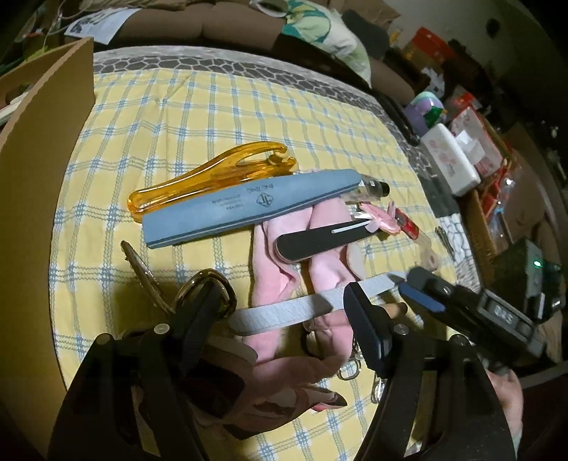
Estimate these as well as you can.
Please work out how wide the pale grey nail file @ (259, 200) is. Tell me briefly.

The width of the pale grey nail file @ (259, 200) is 1.2 inches.

